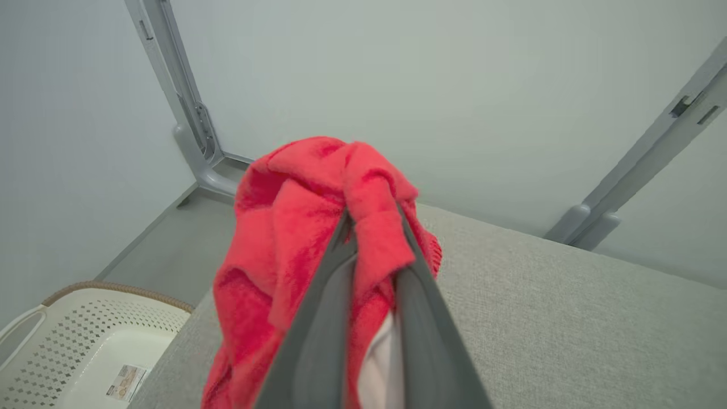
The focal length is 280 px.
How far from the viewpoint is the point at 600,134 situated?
480 mm

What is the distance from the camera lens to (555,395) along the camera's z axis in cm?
22.0

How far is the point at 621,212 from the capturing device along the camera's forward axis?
56.6 cm

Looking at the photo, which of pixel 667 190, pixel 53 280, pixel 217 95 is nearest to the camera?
pixel 53 280

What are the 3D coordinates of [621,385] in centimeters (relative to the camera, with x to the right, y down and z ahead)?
(22.5, 16.5, 22.7)

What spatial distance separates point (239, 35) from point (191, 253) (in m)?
0.514

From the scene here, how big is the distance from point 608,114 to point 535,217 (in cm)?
26.8

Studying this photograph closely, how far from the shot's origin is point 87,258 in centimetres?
50.4

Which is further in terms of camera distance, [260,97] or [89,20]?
[260,97]

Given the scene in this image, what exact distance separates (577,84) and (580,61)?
36 millimetres

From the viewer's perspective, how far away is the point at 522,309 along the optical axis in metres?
0.271

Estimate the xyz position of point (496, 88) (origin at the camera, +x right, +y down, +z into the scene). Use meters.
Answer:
(0.238, -0.191, 0.488)

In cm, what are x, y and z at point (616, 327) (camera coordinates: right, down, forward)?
(25.3, 13.2, 26.5)

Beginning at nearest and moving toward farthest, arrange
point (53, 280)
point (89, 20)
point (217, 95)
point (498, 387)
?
1. point (498, 387)
2. point (89, 20)
3. point (53, 280)
4. point (217, 95)

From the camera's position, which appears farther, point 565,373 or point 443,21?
point 443,21

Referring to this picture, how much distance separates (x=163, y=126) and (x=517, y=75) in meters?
0.712

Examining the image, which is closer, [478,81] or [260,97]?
[478,81]

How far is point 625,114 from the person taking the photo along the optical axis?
0.447m

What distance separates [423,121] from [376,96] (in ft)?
0.361

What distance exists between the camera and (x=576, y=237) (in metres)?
0.649

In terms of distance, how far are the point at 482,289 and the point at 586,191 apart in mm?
449

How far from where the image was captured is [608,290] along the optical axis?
11.68 inches

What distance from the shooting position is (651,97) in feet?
1.371
